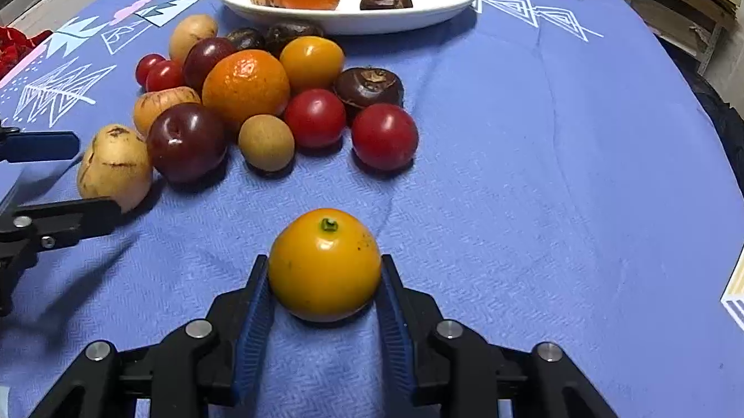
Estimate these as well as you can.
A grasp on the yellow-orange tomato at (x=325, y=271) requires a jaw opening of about 1.4 in.
